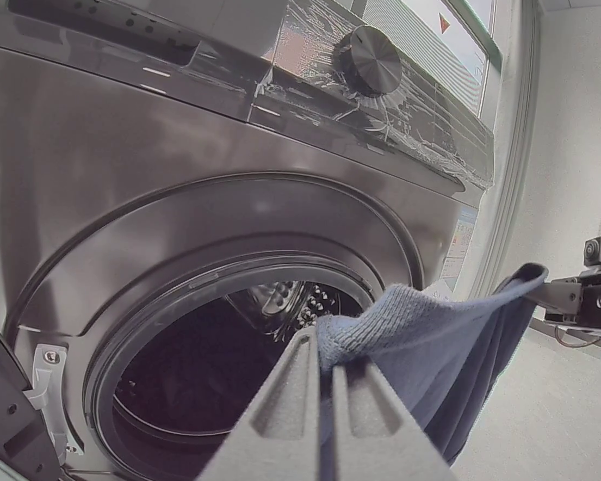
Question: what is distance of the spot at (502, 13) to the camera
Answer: 138.3 centimetres

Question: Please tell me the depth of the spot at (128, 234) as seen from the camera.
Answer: 16.3 centimetres

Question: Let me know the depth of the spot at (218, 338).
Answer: 48.9 centimetres

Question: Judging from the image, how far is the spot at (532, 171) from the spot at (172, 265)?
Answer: 261.3 centimetres

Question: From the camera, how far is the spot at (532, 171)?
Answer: 182.2 centimetres

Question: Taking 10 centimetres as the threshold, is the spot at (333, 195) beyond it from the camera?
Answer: yes

